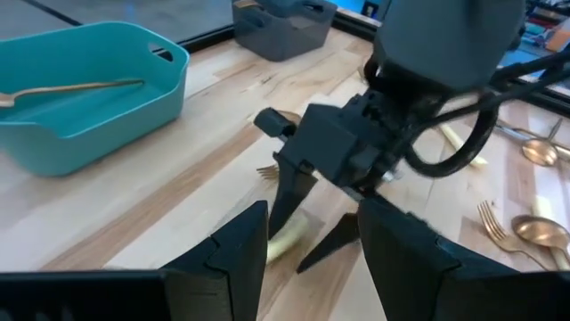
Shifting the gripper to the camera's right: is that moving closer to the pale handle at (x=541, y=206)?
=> Yes.
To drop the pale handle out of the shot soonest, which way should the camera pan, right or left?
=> Left.
